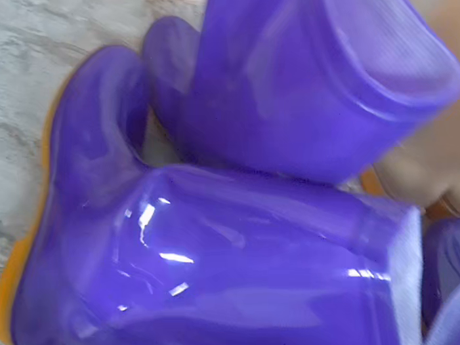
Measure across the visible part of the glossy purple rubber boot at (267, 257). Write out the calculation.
True size ≈ 24.0 cm
Endpoints: (47, 196), (418, 300)
Size in pixels = sqrt((418 - 47)^2 + (300 - 196)^2) = 385 px
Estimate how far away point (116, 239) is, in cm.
24.6
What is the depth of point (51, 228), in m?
0.286
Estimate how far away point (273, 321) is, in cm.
24.0
